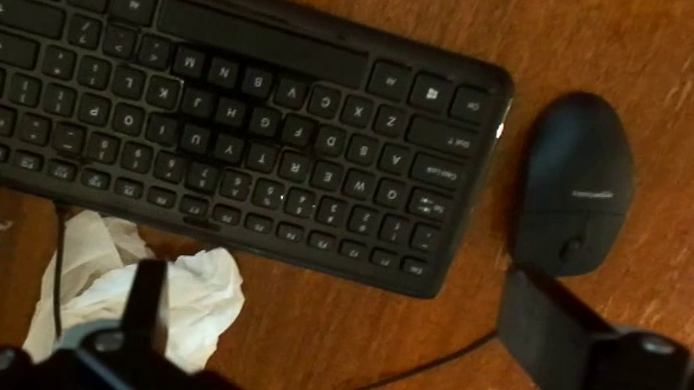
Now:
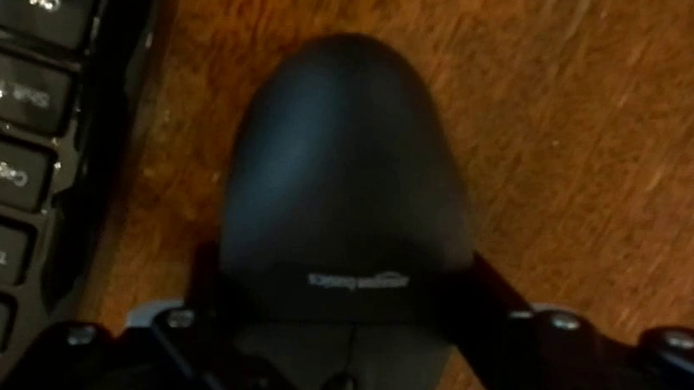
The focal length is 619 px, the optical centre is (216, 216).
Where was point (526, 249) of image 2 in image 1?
[656, 205]
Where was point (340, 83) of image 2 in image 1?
[589, 135]
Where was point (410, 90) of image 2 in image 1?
[617, 137]
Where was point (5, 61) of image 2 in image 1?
[453, 130]
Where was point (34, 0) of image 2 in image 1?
[469, 106]
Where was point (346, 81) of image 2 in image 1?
[592, 134]
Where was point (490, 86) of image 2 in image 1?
[641, 131]
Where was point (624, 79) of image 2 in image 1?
out of view
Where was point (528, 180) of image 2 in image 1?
[658, 172]
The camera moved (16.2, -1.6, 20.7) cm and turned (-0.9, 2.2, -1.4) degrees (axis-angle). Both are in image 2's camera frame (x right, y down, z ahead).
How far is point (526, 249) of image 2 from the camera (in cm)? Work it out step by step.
In image 1: (656, 205)
Lens distortion: small
With the camera's turn undone = (656, 205) rotated by (0.9, -2.2, 1.4) degrees = (622, 206)
Disparity in x = 622 - 526 = 96 px
Pixels from centre = 622 - 216 = 406 px
Depth = (focal length × move right - pixels from centre × move ahead) / disparity = (619 × 16.2 - 406 × 20.7) / 96 = (10027.8 - 8404.2) / 96 = 1623.6 / 96 = 16.9 cm
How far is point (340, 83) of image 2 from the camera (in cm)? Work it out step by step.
In image 1: (589, 135)
Lens distortion: small
With the camera's turn undone = (589, 135) rotated by (0.9, -2.2, 1.4) degrees = (560, 136)
Disparity in x = 560 - 340 = 220 px
Pixels from centre = 560 - 216 = 344 px
Depth = (focal length × move right - pixels from centre × move ahead) / disparity = (619 × 16.2 - 344 × 20.7) / 220 = (10027.8 - 7120.8) / 220 = 2907 / 220 = 13.2 cm
